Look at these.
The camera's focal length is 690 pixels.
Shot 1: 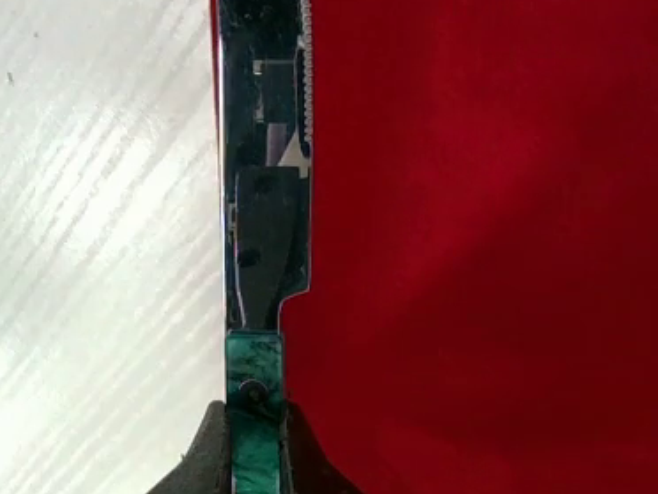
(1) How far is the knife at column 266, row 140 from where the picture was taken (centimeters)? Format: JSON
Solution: {"result_cm": 12.4}
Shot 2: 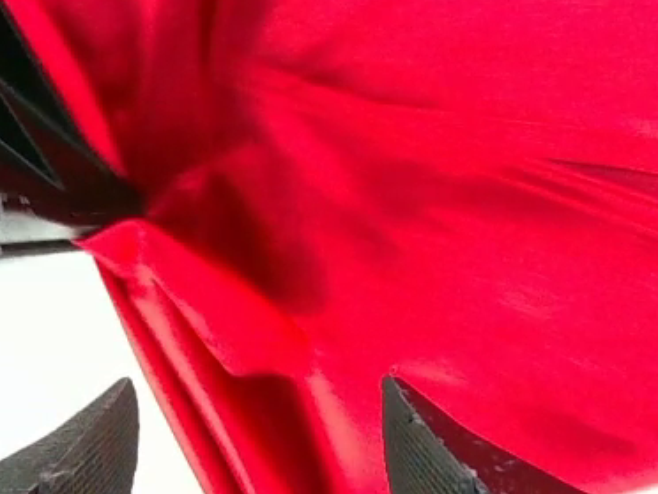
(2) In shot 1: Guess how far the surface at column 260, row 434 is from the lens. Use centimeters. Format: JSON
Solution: {"result_cm": 12.1}
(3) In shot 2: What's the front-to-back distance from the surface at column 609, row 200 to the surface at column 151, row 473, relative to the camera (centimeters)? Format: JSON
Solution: {"result_cm": 6.9}
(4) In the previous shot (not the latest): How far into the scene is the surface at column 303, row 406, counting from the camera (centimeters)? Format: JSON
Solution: {"result_cm": 17.3}
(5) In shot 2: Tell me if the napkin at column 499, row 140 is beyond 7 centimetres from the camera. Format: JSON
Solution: {"result": true}
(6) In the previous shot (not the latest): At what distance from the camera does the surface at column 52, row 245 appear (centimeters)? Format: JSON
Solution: {"result_cm": 17.7}
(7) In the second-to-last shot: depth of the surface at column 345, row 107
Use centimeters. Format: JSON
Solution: {"result_cm": 15.4}
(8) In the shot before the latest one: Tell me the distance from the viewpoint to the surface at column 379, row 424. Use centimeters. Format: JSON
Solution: {"result_cm": 17.4}
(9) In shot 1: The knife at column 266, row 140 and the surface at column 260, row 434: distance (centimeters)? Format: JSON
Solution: {"result_cm": 5.2}
